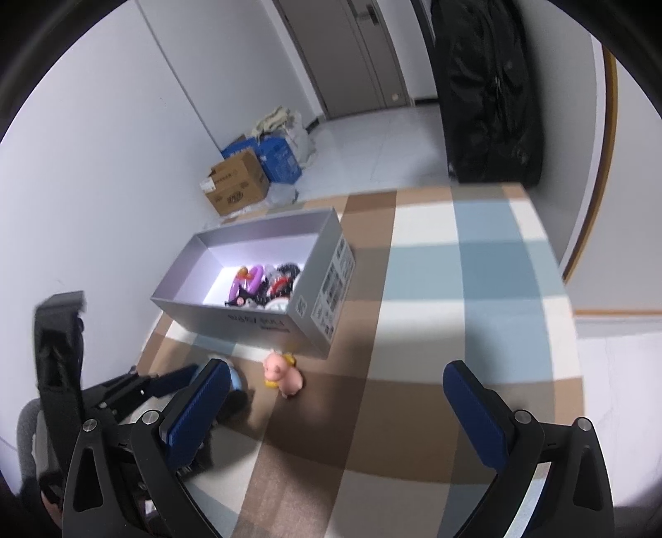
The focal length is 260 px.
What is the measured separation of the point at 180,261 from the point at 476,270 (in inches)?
11.43

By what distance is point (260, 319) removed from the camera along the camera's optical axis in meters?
0.151

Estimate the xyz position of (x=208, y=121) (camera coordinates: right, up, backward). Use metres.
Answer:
(-0.697, 0.895, -1.025)

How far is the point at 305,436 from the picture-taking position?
0.147 m

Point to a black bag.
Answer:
(488, 91)

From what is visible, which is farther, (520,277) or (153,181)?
(153,181)

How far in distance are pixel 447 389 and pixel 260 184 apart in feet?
3.805

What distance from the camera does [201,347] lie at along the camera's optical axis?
229mm

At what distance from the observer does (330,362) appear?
0.177m

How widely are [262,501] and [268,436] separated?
5.0cm

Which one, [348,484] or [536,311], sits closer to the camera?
[348,484]

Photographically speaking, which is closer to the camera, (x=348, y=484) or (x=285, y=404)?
(x=348, y=484)

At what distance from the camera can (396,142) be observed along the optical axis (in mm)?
1340

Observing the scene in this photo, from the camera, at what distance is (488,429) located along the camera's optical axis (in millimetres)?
62

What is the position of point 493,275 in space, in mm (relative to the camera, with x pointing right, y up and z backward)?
(121, 10, -172)

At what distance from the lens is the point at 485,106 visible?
258 millimetres

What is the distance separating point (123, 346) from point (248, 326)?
0.980 m

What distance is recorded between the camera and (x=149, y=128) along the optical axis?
2.365ft
